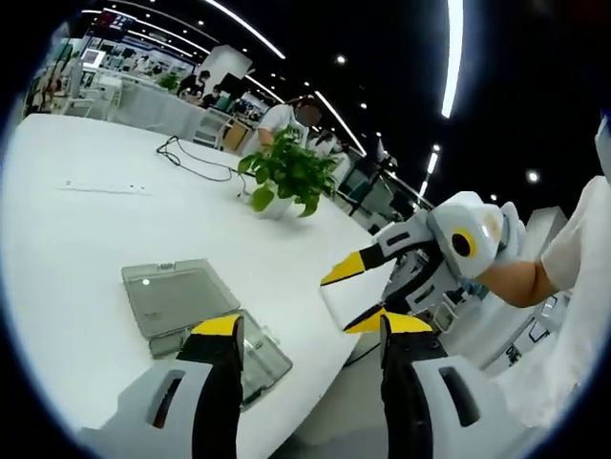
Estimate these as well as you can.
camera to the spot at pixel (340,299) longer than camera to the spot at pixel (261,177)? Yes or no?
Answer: no
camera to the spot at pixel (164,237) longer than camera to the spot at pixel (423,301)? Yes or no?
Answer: yes
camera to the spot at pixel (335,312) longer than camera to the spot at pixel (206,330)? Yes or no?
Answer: yes
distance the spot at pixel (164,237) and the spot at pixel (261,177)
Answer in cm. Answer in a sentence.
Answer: The actual distance between the spot at pixel (164,237) and the spot at pixel (261,177) is close to 38.2 cm.
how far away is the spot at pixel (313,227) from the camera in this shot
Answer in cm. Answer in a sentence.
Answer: Along the camera's viewing axis, the spot at pixel (313,227) is 95.0 cm out.
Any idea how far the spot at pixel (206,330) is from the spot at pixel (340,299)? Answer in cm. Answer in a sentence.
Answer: A string stretched from the spot at pixel (206,330) to the spot at pixel (340,299) would measure 50.8 cm.
